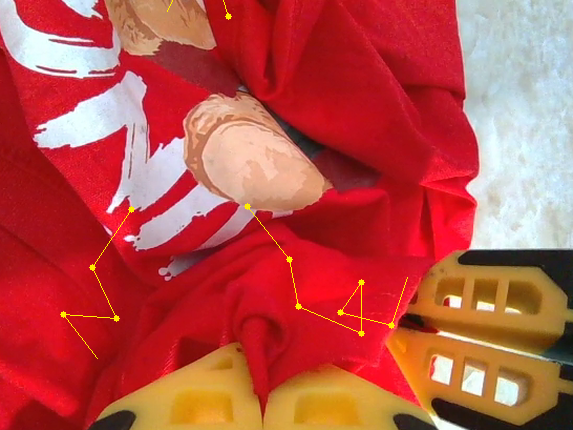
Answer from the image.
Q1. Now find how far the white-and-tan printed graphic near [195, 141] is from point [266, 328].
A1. 8.4 centimeters

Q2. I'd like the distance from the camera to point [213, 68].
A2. 17.5 centimeters

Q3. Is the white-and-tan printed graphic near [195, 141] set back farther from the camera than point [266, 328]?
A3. Yes

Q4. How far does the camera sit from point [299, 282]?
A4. 10.7 centimeters

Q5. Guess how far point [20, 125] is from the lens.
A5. 12.8 centimeters

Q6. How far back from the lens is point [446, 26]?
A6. 27.7 centimeters

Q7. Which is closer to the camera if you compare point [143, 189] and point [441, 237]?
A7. Point [143, 189]

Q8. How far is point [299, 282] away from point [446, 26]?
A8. 24.2 centimeters

